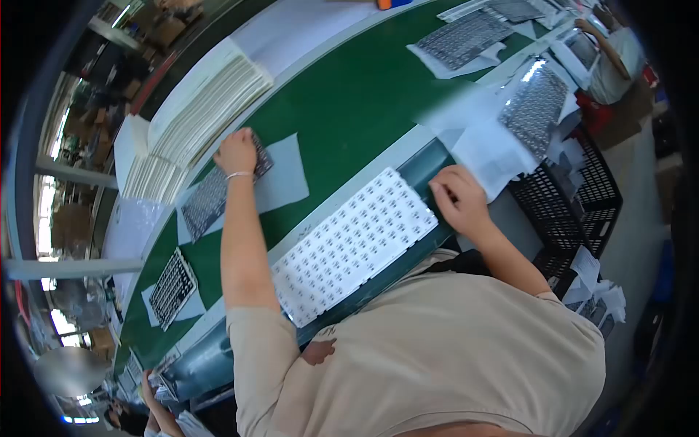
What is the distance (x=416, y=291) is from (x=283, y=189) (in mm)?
298

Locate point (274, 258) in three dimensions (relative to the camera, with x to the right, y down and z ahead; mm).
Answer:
(-140, 71, 407)

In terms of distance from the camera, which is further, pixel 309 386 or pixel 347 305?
pixel 347 305

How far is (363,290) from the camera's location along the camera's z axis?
1.242 feet

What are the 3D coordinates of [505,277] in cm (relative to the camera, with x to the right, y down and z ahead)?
(27.5, 9.6, 30.9)

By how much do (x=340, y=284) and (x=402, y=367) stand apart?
206 millimetres

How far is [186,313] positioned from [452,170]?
72.4 centimetres

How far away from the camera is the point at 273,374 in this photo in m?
0.198

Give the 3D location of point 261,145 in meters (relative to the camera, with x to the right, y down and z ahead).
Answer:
(-0.190, -0.168, 0.446)

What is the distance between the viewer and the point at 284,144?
42.6 centimetres

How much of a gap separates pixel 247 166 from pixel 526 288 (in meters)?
0.597

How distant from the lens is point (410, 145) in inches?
14.83

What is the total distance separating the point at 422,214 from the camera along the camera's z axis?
1.134 feet

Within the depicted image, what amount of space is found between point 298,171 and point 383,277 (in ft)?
0.814

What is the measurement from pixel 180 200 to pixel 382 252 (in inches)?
21.81

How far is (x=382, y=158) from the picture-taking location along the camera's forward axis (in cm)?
38.4

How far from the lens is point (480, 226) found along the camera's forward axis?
11.69 inches

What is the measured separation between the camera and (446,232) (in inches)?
13.94

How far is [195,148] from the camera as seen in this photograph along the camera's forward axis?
440 mm
